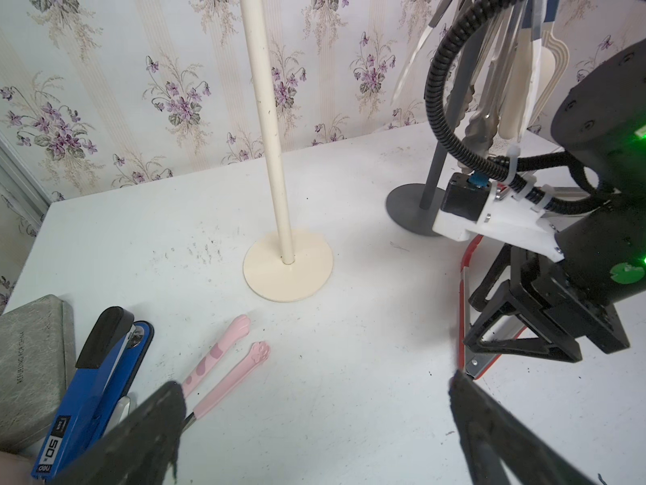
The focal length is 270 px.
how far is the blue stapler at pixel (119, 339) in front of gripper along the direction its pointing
6.4 inches
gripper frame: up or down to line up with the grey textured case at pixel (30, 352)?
down
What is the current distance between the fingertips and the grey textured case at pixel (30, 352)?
15.4 inches
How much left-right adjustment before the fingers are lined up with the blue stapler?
left: 8.8 inches
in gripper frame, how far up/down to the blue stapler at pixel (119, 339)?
down: 5.7 inches
